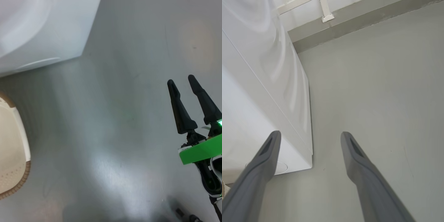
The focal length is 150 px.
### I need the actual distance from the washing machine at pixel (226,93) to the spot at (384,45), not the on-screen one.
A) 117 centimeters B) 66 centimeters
B

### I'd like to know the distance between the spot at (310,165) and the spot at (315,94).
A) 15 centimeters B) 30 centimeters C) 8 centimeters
B

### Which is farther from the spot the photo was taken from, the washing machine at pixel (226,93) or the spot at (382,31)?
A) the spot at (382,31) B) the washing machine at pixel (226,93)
A

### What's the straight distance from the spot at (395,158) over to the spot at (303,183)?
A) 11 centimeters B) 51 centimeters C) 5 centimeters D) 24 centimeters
D

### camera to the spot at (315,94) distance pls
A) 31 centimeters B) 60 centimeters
B

